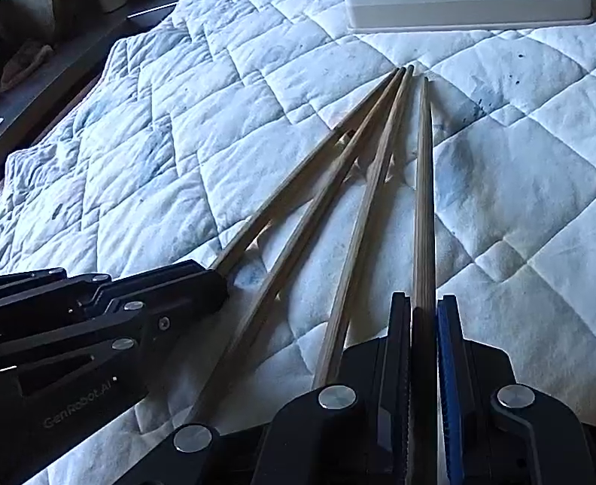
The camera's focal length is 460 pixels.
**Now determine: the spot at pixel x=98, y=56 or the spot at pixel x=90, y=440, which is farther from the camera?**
The spot at pixel x=98, y=56

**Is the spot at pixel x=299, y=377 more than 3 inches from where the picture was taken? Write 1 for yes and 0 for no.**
1

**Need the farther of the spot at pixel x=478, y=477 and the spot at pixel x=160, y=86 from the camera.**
The spot at pixel x=160, y=86

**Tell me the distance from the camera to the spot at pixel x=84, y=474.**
Roughly 6.8 inches

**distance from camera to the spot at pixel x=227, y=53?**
Roughly 15.6 inches

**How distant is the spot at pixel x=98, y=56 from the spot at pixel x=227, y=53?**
Roughly 18.5 inches

